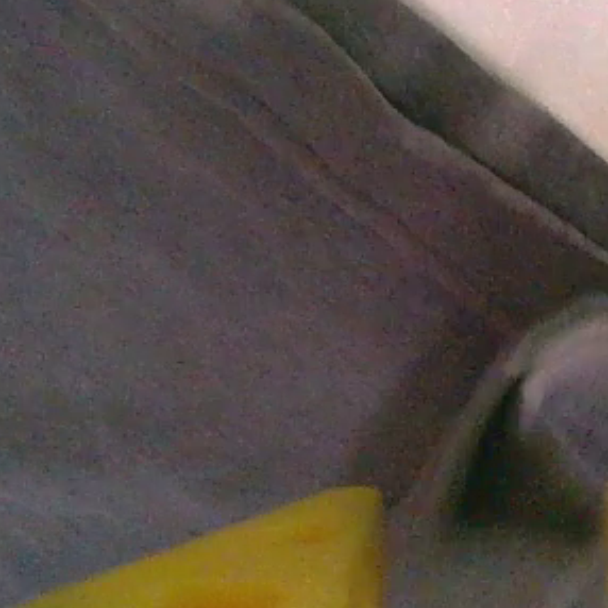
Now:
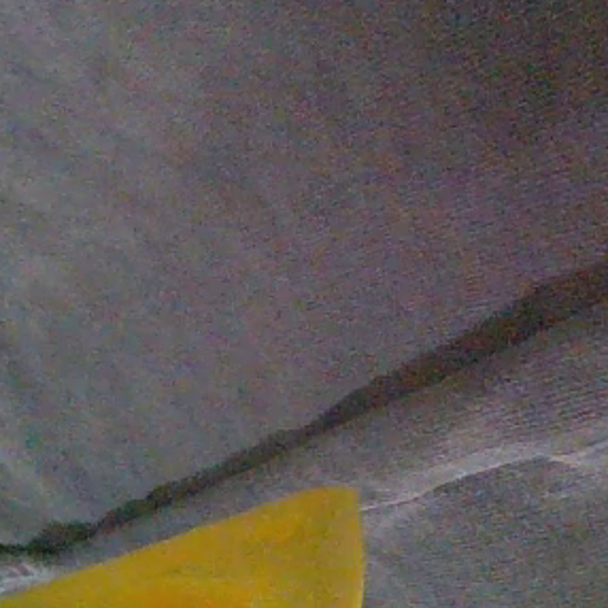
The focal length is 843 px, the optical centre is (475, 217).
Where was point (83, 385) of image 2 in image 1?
out of view
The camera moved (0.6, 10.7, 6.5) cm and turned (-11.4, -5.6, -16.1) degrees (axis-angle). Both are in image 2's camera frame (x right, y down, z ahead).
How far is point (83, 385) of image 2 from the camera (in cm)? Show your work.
Same point in image 1: out of view, so can't triangulate
Estimated depth ≈ 21.9 cm
